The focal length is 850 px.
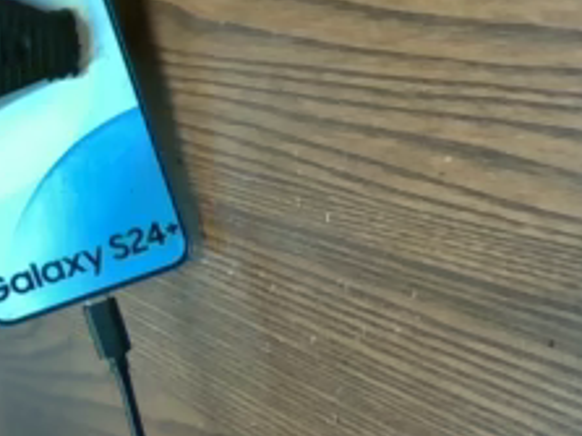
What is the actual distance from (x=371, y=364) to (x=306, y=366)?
2.9 centimetres

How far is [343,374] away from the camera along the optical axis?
0.27m

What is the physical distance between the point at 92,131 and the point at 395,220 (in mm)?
117

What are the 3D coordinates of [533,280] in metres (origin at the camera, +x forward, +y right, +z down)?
(0.208, 0.059, 0.015)

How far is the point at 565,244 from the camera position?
0.20m

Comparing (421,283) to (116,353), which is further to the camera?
(116,353)

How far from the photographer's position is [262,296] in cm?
28.6

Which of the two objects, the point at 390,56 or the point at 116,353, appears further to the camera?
the point at 116,353

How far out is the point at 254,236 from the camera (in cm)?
28.1

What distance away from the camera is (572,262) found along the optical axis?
20.0 centimetres

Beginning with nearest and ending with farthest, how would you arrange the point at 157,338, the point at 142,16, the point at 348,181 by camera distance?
the point at 348,181 → the point at 142,16 → the point at 157,338

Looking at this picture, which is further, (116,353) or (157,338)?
(157,338)

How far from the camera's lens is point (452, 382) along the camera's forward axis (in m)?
0.23

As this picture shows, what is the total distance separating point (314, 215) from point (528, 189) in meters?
0.07

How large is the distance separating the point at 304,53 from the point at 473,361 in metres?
0.10

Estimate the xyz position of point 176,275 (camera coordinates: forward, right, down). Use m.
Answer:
(0.321, -0.044, 0.022)

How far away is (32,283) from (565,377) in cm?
18.1

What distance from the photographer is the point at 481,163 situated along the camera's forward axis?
211 mm

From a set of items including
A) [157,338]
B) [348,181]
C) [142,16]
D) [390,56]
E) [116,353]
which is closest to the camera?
[390,56]

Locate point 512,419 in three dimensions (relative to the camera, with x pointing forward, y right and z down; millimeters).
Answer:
(223, 57, 52)

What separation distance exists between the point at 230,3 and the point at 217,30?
1.1 centimetres

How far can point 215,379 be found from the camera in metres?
0.32

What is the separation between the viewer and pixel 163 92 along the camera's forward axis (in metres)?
0.30
